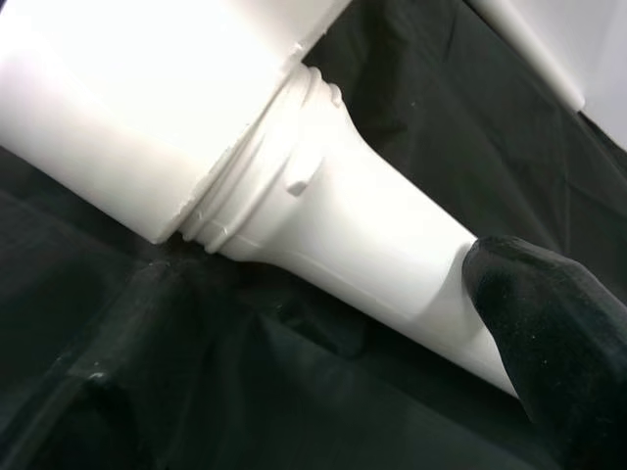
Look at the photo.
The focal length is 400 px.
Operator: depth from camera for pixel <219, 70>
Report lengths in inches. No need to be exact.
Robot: 3 inches
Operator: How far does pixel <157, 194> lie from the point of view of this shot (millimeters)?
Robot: 71 millimeters
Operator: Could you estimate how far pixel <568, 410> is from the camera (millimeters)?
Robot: 62 millimeters
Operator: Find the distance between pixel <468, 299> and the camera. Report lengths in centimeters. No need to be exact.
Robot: 10 centimeters
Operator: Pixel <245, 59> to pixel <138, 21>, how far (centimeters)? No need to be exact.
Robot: 2 centimeters
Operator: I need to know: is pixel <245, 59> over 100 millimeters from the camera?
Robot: No
